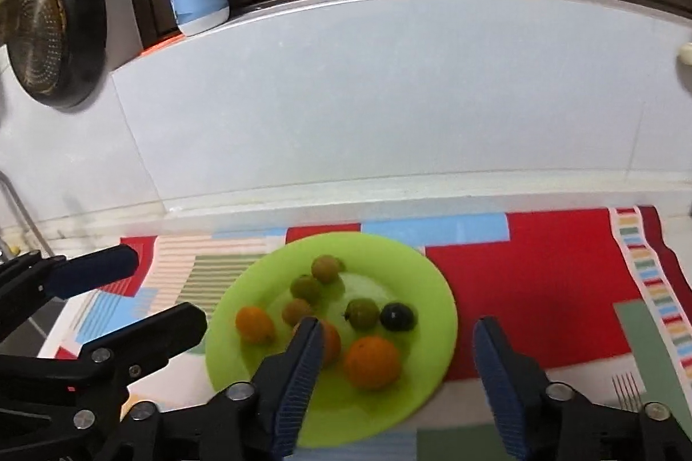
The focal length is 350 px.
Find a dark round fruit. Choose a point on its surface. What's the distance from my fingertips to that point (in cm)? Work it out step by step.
Where the fingertips would meet: pixel (401, 326), depth ≈ 12.9 cm
Dark round fruit: pixel (398, 316), depth ≈ 26.6 cm
Ahead = object depth - fingertip depth = 26.6 - 12.9 = 13.7 cm
Right of the fingertips ≈ -0.1 cm
Down from the fingertips ≈ 3.1 cm
Straight-line distance = sqrt(ahead^2 + right^2 + down^2) = sqrt(13.7^2 + (-0.1)^2 + 3.1^2) = 14.0 cm
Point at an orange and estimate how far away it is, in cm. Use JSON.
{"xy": [372, 360], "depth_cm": 22.6}
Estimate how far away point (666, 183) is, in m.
0.34
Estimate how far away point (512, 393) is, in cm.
8.0
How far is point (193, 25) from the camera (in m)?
0.26
